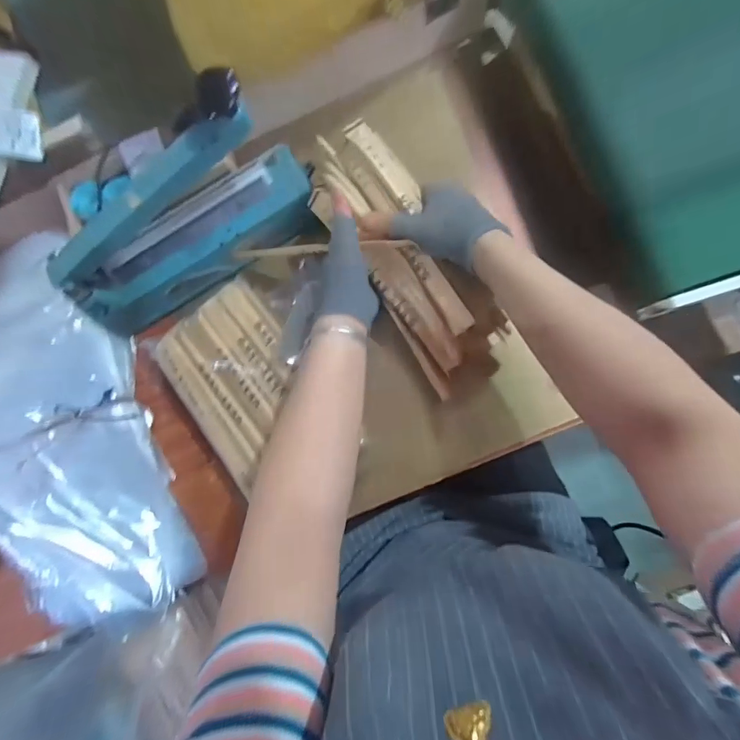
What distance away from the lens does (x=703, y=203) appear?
882 millimetres

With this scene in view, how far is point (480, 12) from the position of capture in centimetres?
47.8

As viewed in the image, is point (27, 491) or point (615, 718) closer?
point (615, 718)

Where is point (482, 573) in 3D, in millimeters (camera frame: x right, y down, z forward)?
(77, 138, 276)

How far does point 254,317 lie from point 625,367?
0.369 metres

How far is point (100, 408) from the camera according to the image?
46.4 centimetres

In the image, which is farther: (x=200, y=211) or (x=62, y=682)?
(x=62, y=682)

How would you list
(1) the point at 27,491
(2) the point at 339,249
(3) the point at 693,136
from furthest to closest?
(3) the point at 693,136
(1) the point at 27,491
(2) the point at 339,249

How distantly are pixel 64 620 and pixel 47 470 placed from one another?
0.195 m

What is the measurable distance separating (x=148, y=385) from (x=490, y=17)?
0.687 meters

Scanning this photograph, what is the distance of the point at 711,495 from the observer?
0.246m

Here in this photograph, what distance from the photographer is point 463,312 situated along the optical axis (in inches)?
15.40

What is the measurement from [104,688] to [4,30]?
1.512 metres

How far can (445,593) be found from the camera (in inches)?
10.68

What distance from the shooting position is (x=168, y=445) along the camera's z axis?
1.653ft

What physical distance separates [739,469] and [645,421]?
5.4 cm

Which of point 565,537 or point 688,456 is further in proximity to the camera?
point 565,537

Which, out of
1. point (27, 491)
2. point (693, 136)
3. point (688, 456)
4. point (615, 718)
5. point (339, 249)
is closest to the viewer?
point (615, 718)

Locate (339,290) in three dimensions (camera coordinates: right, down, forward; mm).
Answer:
(-31, -80, 396)

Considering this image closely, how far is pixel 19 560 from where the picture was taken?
47.4cm

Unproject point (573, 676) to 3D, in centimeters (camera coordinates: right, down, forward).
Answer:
(9.8, 14.7, 19.6)

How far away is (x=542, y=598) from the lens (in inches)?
9.30

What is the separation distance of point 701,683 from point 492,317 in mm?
299
